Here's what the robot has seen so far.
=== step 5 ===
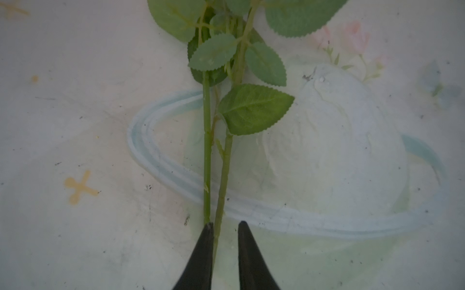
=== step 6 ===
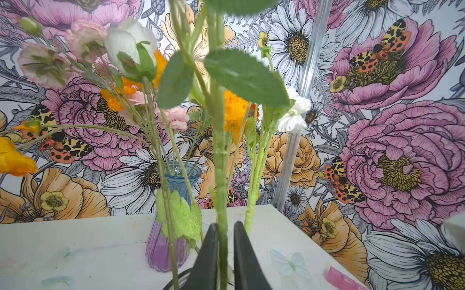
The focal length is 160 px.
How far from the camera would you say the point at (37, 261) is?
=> It's about 341 millimeters away.
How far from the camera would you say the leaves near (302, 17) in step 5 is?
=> Its depth is about 90 millimeters.
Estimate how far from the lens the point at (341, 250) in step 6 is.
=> That's 573 millimeters.
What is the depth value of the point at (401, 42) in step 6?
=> About 485 millimeters from the camera.
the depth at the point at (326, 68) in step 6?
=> Its depth is about 691 millimeters.
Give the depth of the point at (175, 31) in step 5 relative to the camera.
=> About 123 millimeters.
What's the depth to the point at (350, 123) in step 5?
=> It's roughly 143 millimeters from the lens.
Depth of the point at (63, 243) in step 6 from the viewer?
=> Maybe 393 millimeters.
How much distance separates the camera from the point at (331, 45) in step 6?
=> Approximately 679 millimeters.
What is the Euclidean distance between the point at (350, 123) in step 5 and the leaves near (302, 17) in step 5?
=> Around 100 millimeters.
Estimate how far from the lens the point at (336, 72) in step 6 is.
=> Around 650 millimeters.
